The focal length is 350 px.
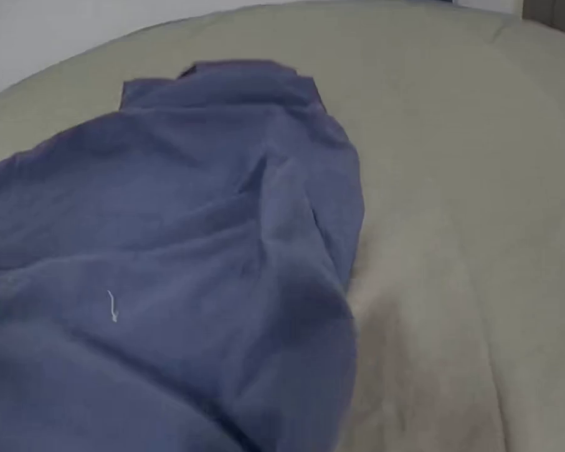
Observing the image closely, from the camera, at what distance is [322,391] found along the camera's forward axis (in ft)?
0.415

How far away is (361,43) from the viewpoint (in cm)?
43.1

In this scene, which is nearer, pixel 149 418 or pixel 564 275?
pixel 149 418

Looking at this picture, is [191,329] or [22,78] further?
[22,78]

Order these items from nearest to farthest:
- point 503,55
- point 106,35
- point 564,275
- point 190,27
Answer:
point 564,275 → point 503,55 → point 190,27 → point 106,35

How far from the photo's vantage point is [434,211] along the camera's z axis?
0.637 feet

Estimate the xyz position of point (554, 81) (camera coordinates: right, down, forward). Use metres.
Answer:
(0.321, -0.200, 0.336)

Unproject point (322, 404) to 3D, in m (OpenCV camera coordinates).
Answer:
(0.016, 0.068, 0.123)

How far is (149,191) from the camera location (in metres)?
0.219

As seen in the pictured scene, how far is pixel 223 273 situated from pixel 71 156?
0.179m

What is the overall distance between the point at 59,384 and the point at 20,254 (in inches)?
4.45

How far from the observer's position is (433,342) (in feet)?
0.457

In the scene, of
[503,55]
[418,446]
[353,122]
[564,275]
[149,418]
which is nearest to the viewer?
[418,446]

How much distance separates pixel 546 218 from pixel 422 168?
86 millimetres

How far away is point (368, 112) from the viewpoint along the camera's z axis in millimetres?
280

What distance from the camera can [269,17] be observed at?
63.1 cm

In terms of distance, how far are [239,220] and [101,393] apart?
0.378 feet

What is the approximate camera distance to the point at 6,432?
134 millimetres

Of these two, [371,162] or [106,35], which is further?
[106,35]

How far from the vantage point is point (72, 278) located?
0.597 feet

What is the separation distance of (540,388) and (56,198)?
32.0 cm

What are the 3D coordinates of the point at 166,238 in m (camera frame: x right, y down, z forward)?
(-0.065, 0.005, 0.193)

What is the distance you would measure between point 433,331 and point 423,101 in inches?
8.75
